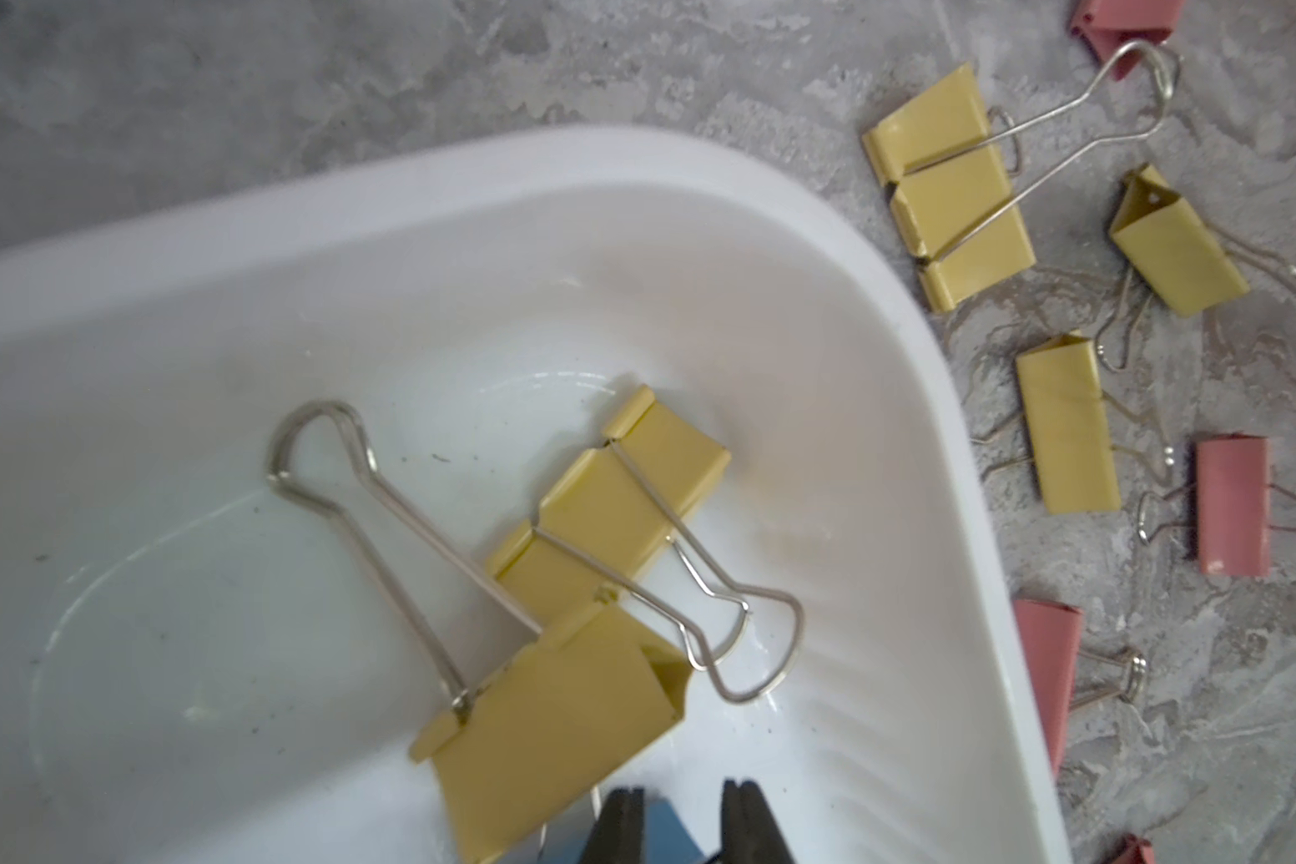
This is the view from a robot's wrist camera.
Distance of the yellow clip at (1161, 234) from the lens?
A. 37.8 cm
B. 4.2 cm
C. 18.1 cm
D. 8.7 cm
C
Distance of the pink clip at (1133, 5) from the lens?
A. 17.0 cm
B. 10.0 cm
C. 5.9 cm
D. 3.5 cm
A
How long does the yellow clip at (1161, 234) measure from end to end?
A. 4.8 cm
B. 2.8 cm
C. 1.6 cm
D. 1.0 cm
A
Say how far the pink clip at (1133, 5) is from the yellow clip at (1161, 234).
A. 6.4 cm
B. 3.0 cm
A
